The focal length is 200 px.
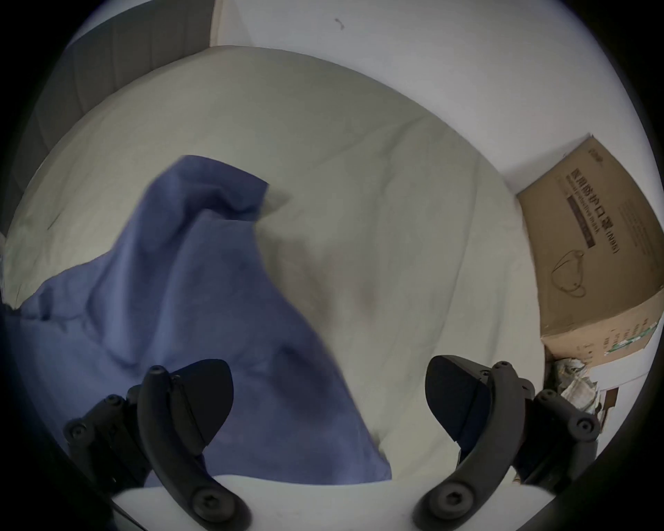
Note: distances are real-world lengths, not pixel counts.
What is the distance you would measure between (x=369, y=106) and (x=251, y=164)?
0.29 meters

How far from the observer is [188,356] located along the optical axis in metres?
0.15

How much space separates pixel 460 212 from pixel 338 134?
21.3 centimetres

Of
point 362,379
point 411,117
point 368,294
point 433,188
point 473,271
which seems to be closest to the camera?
point 362,379

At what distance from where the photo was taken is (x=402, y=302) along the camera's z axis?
0.16 m

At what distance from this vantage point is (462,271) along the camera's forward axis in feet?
0.68

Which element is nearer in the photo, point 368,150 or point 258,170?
point 258,170

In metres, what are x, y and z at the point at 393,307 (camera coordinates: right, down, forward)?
(0.051, 0.035, 0.158)

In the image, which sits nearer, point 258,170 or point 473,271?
point 258,170

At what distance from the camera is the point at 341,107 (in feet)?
0.85

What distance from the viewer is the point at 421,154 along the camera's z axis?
279 mm

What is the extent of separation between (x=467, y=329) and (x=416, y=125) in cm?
41.9

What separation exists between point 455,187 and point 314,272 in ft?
0.97

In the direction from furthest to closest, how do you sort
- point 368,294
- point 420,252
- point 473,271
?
point 473,271, point 420,252, point 368,294

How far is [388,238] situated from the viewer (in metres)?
0.18

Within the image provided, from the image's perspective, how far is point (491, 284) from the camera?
22.4 centimetres

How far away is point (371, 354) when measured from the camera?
0.14m

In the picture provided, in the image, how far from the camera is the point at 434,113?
1.557ft

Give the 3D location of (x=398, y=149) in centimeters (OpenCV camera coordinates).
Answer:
(10.1, -17.8, 25.6)

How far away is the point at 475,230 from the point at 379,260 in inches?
8.25

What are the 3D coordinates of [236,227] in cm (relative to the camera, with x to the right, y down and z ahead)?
(-10.2, -4.0, 19.0)

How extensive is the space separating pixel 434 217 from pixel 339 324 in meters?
0.18

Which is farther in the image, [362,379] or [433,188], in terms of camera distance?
[433,188]
